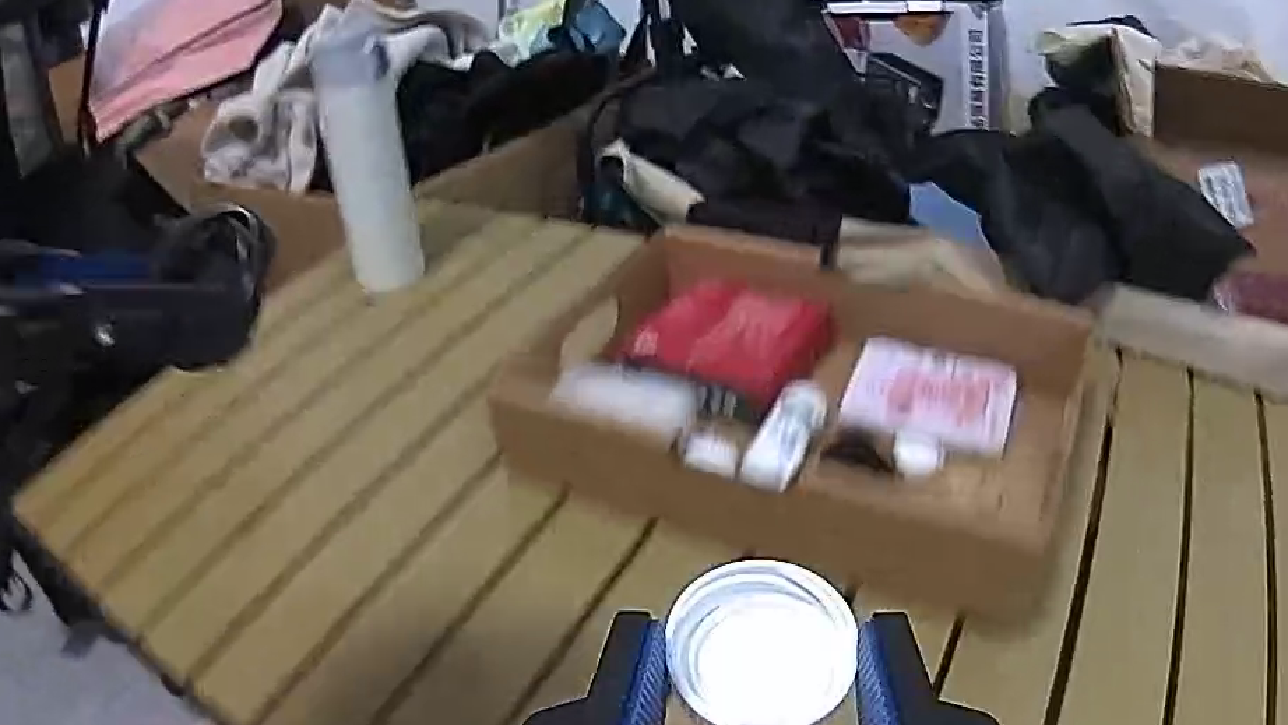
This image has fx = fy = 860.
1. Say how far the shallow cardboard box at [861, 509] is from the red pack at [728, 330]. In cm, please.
20
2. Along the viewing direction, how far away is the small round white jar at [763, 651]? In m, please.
0.13
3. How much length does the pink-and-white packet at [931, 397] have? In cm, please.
11
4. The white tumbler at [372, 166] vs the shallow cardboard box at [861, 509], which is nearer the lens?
shallow cardboard box
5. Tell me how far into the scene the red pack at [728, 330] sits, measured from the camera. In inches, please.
22
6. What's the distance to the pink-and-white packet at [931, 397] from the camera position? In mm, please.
535
